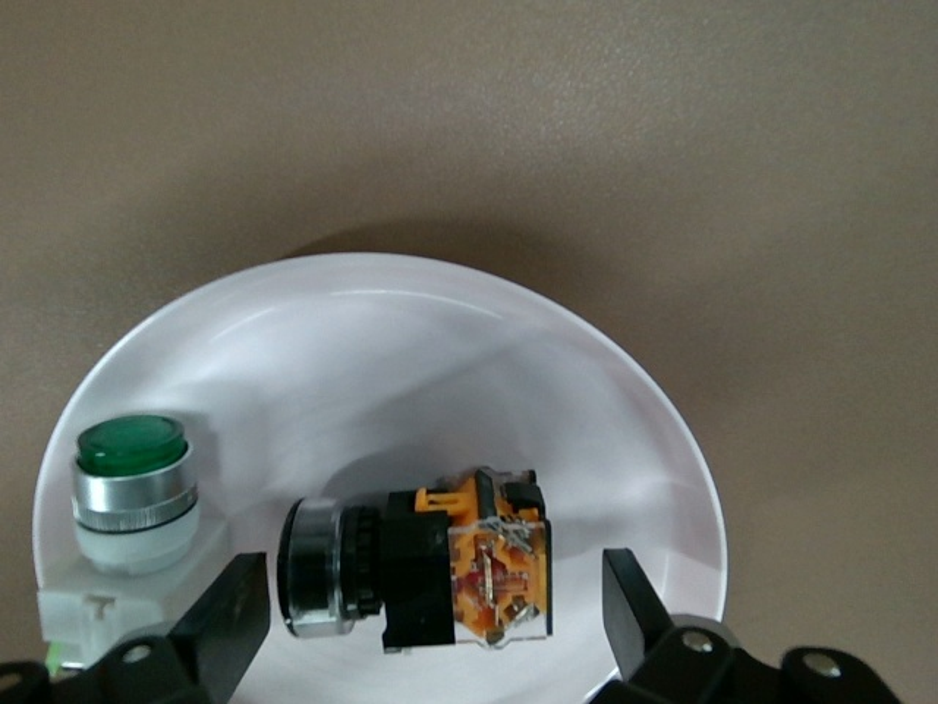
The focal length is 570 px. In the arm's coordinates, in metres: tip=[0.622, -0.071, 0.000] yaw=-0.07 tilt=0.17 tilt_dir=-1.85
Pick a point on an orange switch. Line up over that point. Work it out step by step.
Orange switch: pixel (418, 577)
Going straight down, the gripper lands at: (435, 560)
Offset right in the image: about -0.003 m
Offset up in the image: about 0.009 m (measured parallel to the ground, though from here the point appears below the landing spot)
Image right, in the arm's axes = (cos(yaw), sin(yaw)) = (cos(-0.07), sin(-0.07)) = (0.998, -0.070)
Image up, in the arm's axes = (-sin(yaw), cos(yaw)) = (0.070, 0.998)
Move = offset right * image right + offset up * image up = -0.003 * (0.998, -0.070) + 0.009 * (0.070, 0.998) = (-0.002, 0.009) m
Goal = tip + move = (0.622, -0.071) + (-0.002, 0.009) = (0.620, -0.062) m
Distance to move = sqrt((-0.002)^2 + 0.009^2) = 0.009 m
Already lined up (within 0.02 m)? 0.009 < 0.02, so yes
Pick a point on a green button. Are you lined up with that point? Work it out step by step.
Green button: pixel (134, 492)
Going straight down, the gripper lands at: (435, 560)
Offset right in the image: about -0.070 m
Offset up in the image: about 0.033 m
Image right, in the arm's axes = (cos(yaw), sin(yaw)) = (cos(-0.07), sin(-0.07)) = (0.998, -0.070)
Image up, in the arm's axes = (-sin(yaw), cos(yaw)) = (0.070, 0.998)
Move = offset right * image right + offset up * image up = -0.070 * (0.998, -0.070) + 0.033 * (0.070, 0.998) = (-0.068, 0.038) m
Goal = tip + move = (0.622, -0.071) + (-0.068, 0.038) = (0.554, -0.033) m
Distance to move = sqrt((-0.068)^2 + 0.038^2) = 0.078 m
Lined up (within 0.02 m)? 0.078 >= 0.02, so no
